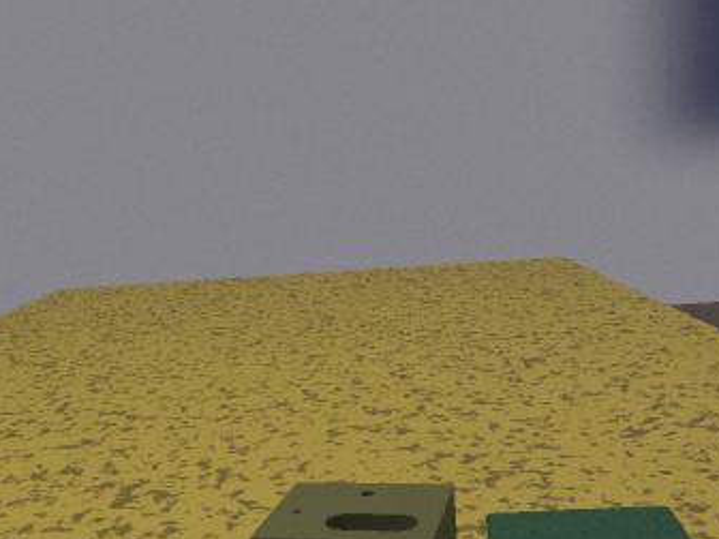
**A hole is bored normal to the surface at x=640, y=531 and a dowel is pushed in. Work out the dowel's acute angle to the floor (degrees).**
90 degrees

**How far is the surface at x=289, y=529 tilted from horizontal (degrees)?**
2 degrees

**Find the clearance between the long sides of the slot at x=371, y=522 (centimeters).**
1.9 centimeters

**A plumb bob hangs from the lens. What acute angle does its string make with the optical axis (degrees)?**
83 degrees

